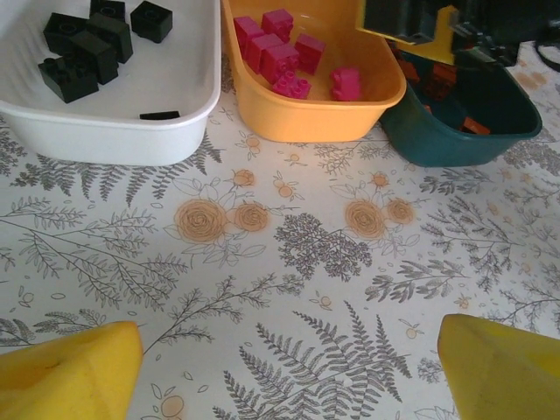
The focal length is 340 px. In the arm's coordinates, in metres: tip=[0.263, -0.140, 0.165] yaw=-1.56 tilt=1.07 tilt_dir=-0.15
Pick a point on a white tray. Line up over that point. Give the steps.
White tray: at (115, 131)
Where the gripper would land: (224, 394)
Gap right in the picture ≈ -0.094 m
Gap up in the picture ≈ 0.150 m
Picture right, in the arm's axes = (cos(yaw), sin(yaw)) = (cos(-1.56), sin(-1.56)) = (0.011, -1.000)
Picture up, in the arm's axes = (-sin(yaw), cos(yaw)) = (1.000, 0.011)
Move = gap right × picture right + gap up × picture up = -0.094 × (0.011, -1.000) + 0.150 × (1.000, 0.011) = (0.149, 0.096) m
Goal = tip + move = (0.263, -0.140) + (0.149, 0.096) = (0.412, -0.044) m
Length of the move = √(0.149² + 0.096²) = 0.177 m
Lined up already (within 0.02 m)? 0.177 ≥ 0.02, so no
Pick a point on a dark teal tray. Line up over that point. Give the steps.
Dark teal tray: at (455, 144)
Where the gripper would land: (224, 394)
Gap right in the picture ≈ 0.192 m
Gap up in the picture ≈ 0.208 m
Picture right, in the arm's axes = (cos(yaw), sin(yaw)) = (cos(-1.56), sin(-1.56)) = (0.011, -1.000)
Picture up, in the arm's axes = (-sin(yaw), cos(yaw)) = (1.000, 0.011)
Move = gap right × picture right + gap up × picture up = 0.192 × (0.011, -1.000) + 0.208 × (1.000, 0.011) = (0.210, -0.190) m
Goal = tip + move = (0.263, -0.140) + (0.210, -0.190) = (0.473, -0.330) m
Length of the move = √(0.210² + (-0.190)²) = 0.283 m
Lined up already (within 0.02 m)? 0.283 ≥ 0.02, so no
